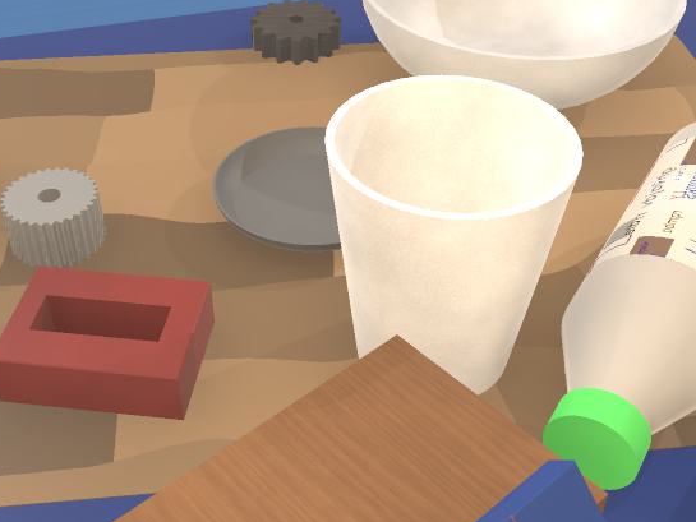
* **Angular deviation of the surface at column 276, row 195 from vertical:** 90°
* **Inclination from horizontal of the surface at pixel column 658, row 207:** 29°
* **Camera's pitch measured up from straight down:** 49°
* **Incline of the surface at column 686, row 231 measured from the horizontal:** 1°
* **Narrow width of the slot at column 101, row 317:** 2 centimetres
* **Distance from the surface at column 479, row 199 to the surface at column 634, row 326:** 8 centimetres
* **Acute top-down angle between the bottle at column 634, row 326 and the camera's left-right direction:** 60°
